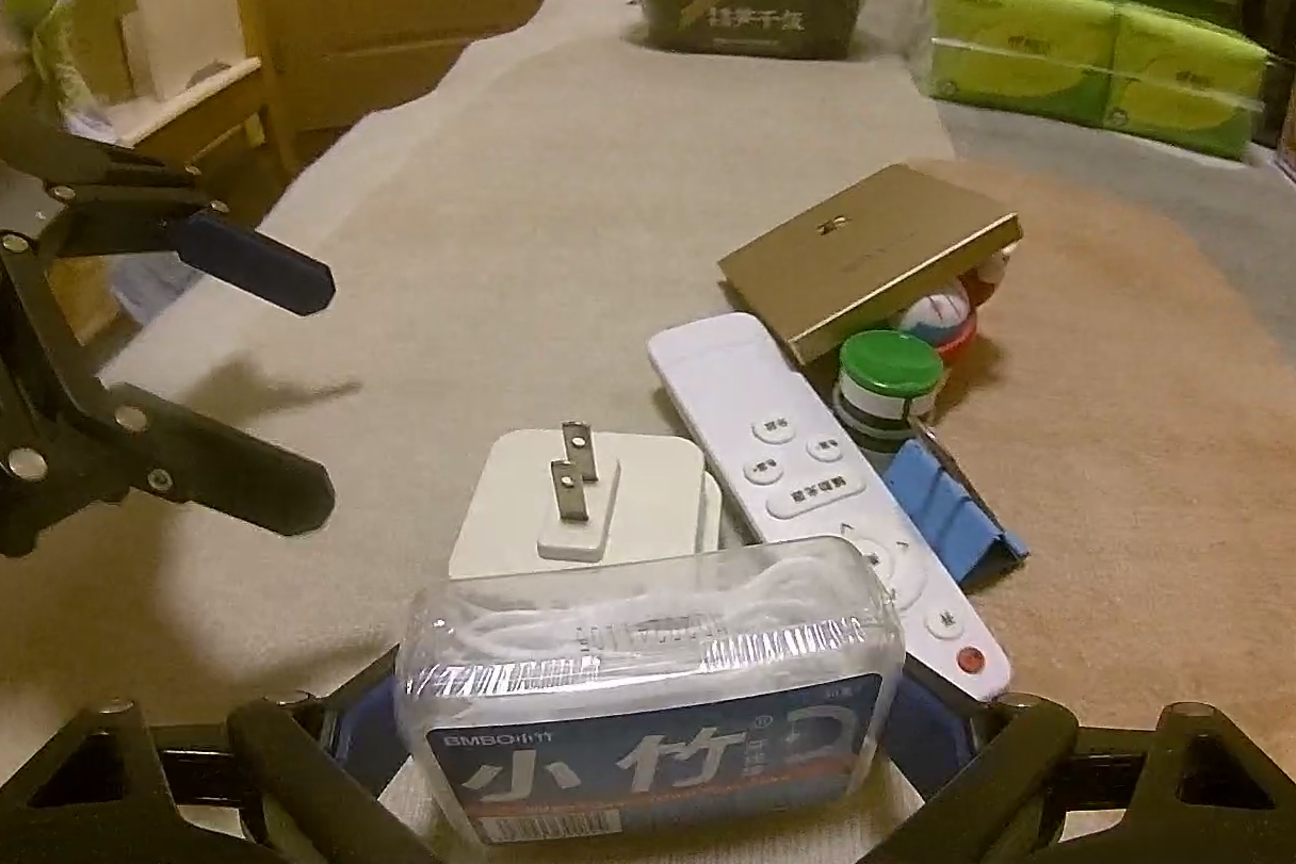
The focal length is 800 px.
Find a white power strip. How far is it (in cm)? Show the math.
Position in the image: (650, 501)
Edge pixels: (469, 506), (715, 482)
Apparent size = √((715 - 469)² + (506 - 482)²) = 247 px
Physical size ≈ 5.9 cm
Depth = focal length · physical size / apparent size = 800 · 5.9 / 247 = 19.1 cm
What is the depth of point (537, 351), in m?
0.280
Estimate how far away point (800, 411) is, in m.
0.223
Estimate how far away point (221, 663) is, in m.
0.187
